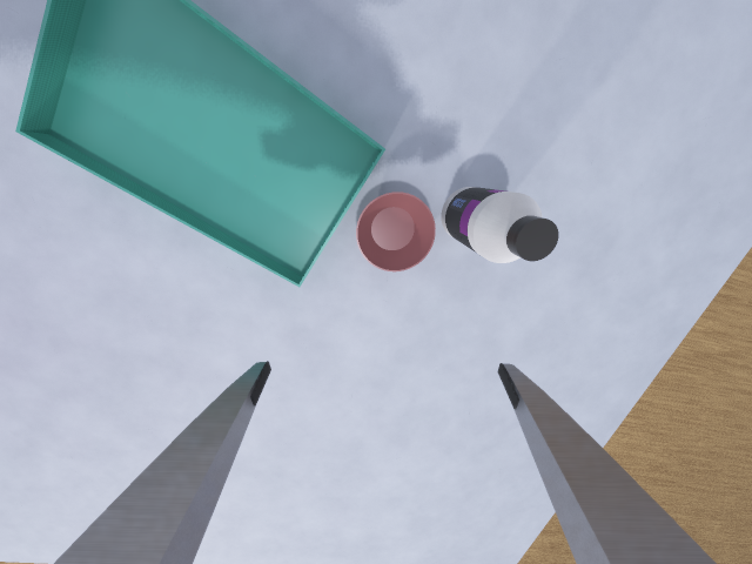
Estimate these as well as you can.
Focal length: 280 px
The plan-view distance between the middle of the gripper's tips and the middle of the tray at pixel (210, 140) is 161 mm.
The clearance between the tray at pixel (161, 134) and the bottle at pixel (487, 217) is 84 mm.
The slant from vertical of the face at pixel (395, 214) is 89°.
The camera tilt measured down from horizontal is 68°.
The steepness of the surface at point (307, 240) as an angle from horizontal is 0°.
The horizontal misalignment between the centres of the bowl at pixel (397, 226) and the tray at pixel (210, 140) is 184 mm.
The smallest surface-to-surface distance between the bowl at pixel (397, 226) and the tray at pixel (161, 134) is 12 mm.
